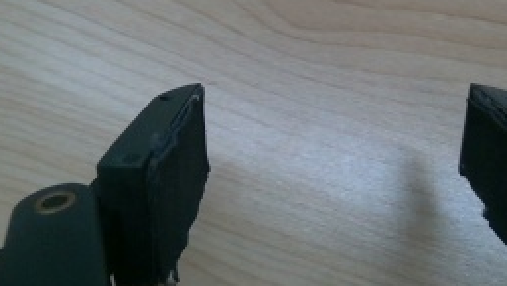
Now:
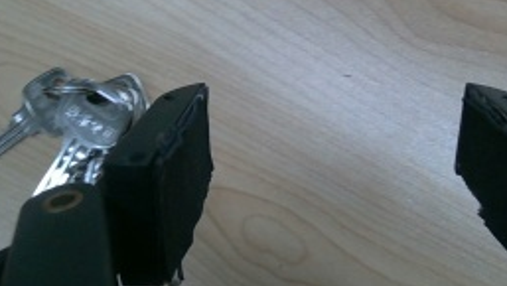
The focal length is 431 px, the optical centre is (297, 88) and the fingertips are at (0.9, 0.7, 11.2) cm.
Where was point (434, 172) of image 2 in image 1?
[336, 186]
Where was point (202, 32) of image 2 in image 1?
[28, 58]
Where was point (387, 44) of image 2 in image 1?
[259, 39]
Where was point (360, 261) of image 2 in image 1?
out of view
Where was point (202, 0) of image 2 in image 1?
[30, 22]
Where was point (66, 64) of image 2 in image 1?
out of view
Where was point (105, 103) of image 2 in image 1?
out of view
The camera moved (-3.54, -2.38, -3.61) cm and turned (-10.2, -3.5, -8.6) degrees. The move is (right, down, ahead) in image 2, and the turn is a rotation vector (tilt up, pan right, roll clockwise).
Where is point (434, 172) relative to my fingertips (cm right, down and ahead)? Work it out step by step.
Same point in image 1: (336, 186)
Lens distortion: small
Corrected for the turn = (336, 186) rotated by (10.2, 3.5, 8.6) degrees = (352, 115)
Shift in x = 352 − 434 = -82 px
Pixels from centre = 352 − 297 = 55 px
Depth = (focal length × move right − pixels from centre × move ahead) / shift = (431 × (-3.54) − 55 × (-3.61)) / (-82) = (-1525.74 − (-198.55)) / (-82) = -1327.19 / (-82) = 16.2 cm
Right of the camera = (x − centre x) × depth / focal length = (434 − 297) × 16.2 / 431 = 5.1 cm
Down from the camera = (y − centre y) × depth / focal length = (172 − 88) × 16.2 / 431 = 3.2 cm
From the fingertips = (right, down, depth) − fingertips = (5.1, 3.2, 16.2) − (0.9, 0.7, 11.2) = (4.2, 2.5, 5.0) cm
Between the fingers? no
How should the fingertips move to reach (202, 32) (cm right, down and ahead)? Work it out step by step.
Same point in image 1: (28, 58)
Lens distortion: small
Corrected for the turn = (28, 58) rotated by (10.2, 3.5, 8.6) degrees = (67, -57)
Shift in x = 67 − 202 = -135 px
Pixels from centre = 67 − 297 = -230 px
Depth = (focal length × move right − pixels from centre × move ahead) / shift = (431 × (-3.54) − (-230) × (-3.61)) / (-135) = (-1525.74 − 830.3) / (-135) = -2356.04 / (-135) = 17.5 cm
Right of the camera = (x − centre x) × depth / focal length = (202 − 297) × 17.5 / 431 = -3.9 cm
Down from the camera = (y − centre y) × depth / focal length = (32 − 88) × 17.5 / 431 = -2.3 cm
From the fingertips = (right, down, depth) − fingertips = (-3.9, -2.3, 17.5) − (0.9, 0.7, 11.2) = (-4.8, -3.0, 6.3) cm
Between the fingers? no
